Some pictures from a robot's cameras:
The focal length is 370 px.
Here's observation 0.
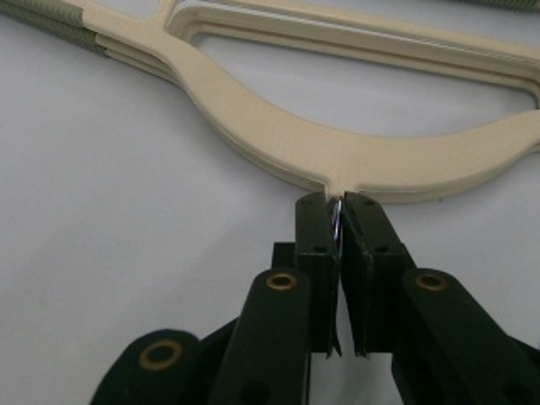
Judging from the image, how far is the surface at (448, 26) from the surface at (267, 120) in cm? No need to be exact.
11 cm
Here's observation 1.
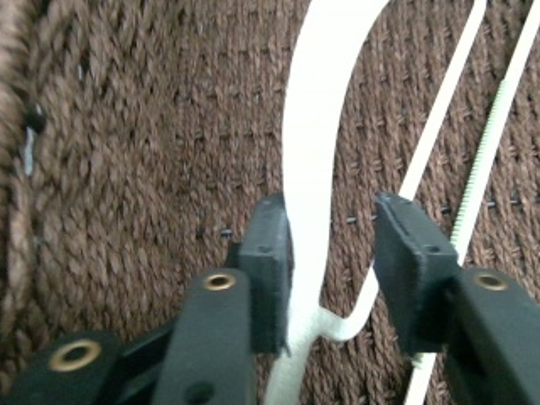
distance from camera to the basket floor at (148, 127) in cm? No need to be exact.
14 cm
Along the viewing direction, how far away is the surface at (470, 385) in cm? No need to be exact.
6 cm
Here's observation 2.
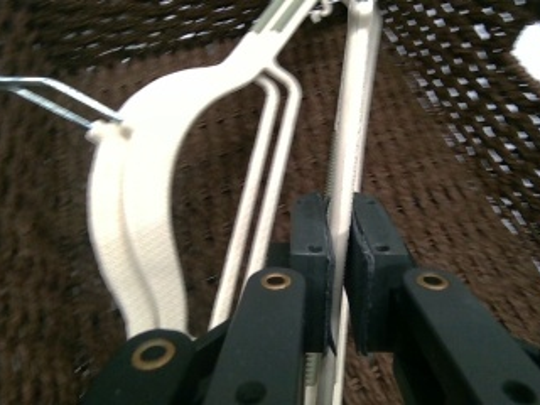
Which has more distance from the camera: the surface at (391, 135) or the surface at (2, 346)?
the surface at (391, 135)
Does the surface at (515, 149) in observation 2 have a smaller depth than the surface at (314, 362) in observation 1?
no
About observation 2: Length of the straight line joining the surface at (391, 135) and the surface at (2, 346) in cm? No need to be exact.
23 cm
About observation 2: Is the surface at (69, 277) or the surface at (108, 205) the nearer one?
the surface at (108, 205)
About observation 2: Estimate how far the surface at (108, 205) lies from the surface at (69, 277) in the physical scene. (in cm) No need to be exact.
9 cm
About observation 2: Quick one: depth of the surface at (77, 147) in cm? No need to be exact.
24 cm
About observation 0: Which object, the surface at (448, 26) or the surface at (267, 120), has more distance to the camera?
the surface at (448, 26)
